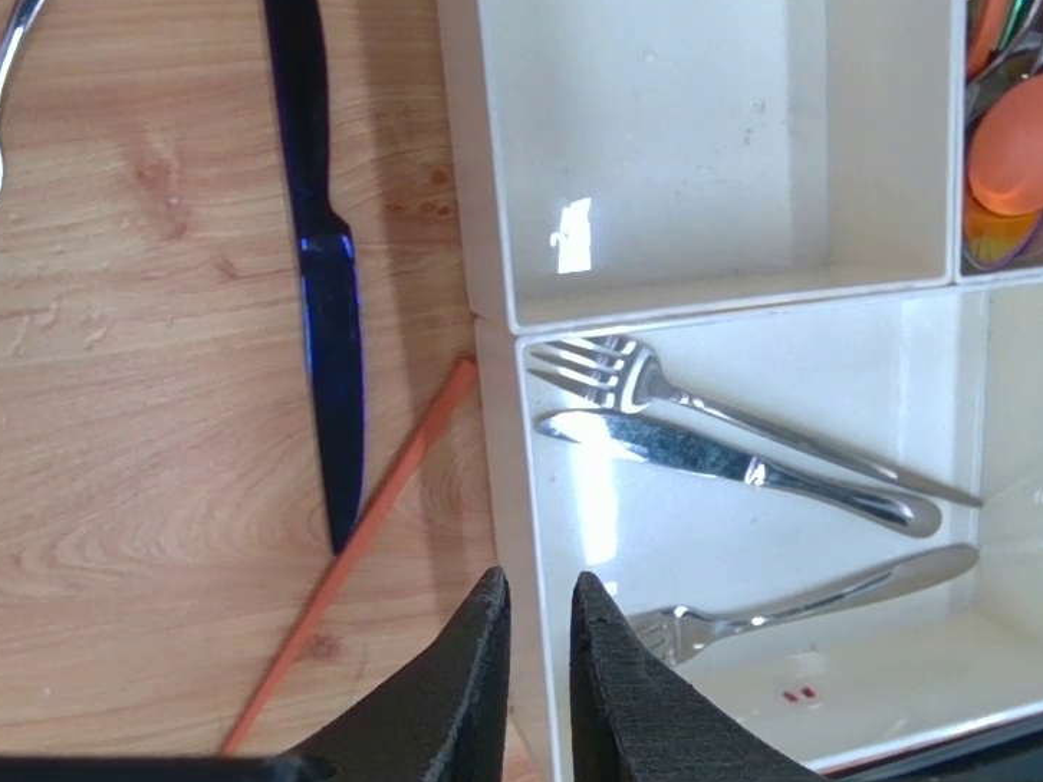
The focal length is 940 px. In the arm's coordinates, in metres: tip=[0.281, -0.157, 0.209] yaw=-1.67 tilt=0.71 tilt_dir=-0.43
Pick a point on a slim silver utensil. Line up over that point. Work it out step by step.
Slim silver utensil: at (675, 631)
Spot straight below the gripper: (392, 410)
Offset right in the picture ≈ 0.114 m
Offset up in the picture ≈ -0.095 m
Picture right, in the arm's axes = (cos(yaw), sin(yaw)) = (cos(-1.67), sin(-1.67)) = (-0.099, -0.995)
Picture up, in the arm's axes = (-sin(yaw), cos(yaw)) = (0.995, -0.099)
Move = offset right × picture right + offset up × picture up = 0.114 × (-0.099, -0.995) + (-0.095) × (0.995, -0.099) = (-0.106, -0.104) m
Goal = tip + move = (0.281, -0.157) + (-0.106, -0.104) = (0.175, -0.261) m
Length of the move = √((-0.106)² + (-0.104)²) = 0.148 m
Lined up before the move (within 0.02 m)? 0.148 ≥ 0.02, so no
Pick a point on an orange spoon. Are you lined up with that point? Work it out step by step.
Orange spoon: at (1039, 128)
Spot straight below the gripper: (392, 410)
Offset right in the picture ≈ 0.196 m
Offset up in the picture ≈ 0.097 m
Picture right, in the arm's axes = (cos(yaw), sin(yaw)) = (cos(-1.67), sin(-1.67)) = (-0.099, -0.995)
Picture up, in the arm's axes = (-sin(yaw), cos(yaw)) = (0.995, -0.099)
Move = offset right × picture right + offset up × picture up = 0.196 × (-0.099, -0.995) + 0.097 × (0.995, -0.099) = (0.077, -0.205) m
Goal = tip + move = (0.281, -0.157) + (0.077, -0.205) = (0.358, -0.362) m
Length of the move = √(0.077² + (-0.205)²) = 0.219 m
Lined up (within 0.02 m)? 0.219 ≥ 0.02, so no
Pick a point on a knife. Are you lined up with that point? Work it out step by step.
Knife: at (637, 437)
Spot straight below the gripper: (392, 410)
Offset right in the picture ≈ 0.092 m
Offset up in the picture ≈ -0.012 m
Picture right, in the arm's axes = (cos(yaw), sin(yaw)) = (cos(-1.67), sin(-1.67)) = (-0.099, -0.995)
Picture up, in the arm's axes = (-sin(yaw), cos(yaw)) = (0.995, -0.099)
Move = offset right × picture right + offset up × picture up = 0.092 × (-0.099, -0.995) + (-0.012) × (0.995, -0.099) = (-0.021, -0.090) m
Goal = tip + move = (0.281, -0.157) + (-0.021, -0.090) = (0.260, -0.247) m
Length of the move = √((-0.021)² + (-0.090)²) = 0.092 m
Lined up (within 0.02 m)? 0.092 ≥ 0.02, so no
